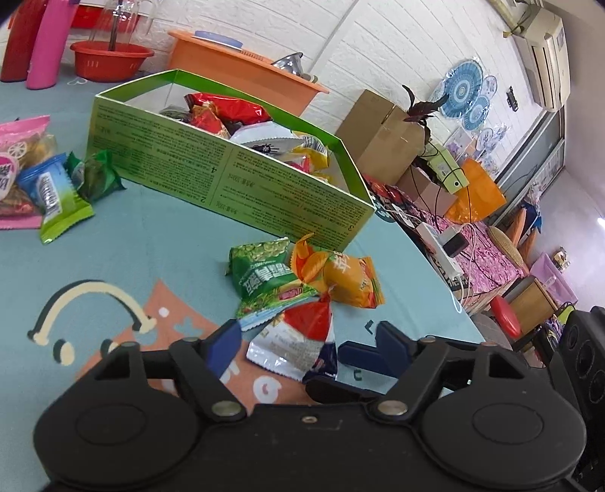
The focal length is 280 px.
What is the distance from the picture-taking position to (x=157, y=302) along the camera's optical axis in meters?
0.154

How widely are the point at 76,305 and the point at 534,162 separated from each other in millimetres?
2992

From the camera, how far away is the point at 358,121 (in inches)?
31.53

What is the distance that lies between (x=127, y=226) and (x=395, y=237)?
36.4cm

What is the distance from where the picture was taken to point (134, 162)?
0.198 meters

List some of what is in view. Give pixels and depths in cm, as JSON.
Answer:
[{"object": "orange basin", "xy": [241, 72], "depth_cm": 36.8}, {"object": "red bowl", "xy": [109, 61], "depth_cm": 28.9}, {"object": "green box", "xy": [226, 182], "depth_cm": 22.1}, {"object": "green packet", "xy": [264, 276], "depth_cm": 17.7}, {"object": "orange packet", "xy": [348, 280], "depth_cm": 22.1}]

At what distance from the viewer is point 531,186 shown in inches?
85.86

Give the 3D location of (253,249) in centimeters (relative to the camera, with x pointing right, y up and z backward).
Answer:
(-3.9, 0.7, -19.1)

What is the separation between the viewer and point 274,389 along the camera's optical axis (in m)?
0.156

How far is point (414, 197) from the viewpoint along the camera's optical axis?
0.948 m

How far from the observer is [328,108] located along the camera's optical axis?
78.6cm

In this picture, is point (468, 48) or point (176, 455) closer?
point (176, 455)

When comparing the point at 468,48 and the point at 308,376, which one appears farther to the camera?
the point at 468,48

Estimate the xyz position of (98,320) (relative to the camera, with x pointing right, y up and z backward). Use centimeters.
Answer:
(-12.0, -3.4, -12.3)

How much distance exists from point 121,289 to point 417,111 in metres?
0.904

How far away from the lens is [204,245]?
0.686ft

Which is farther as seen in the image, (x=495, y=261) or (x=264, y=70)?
(x=495, y=261)

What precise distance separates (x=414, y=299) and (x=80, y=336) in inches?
12.77
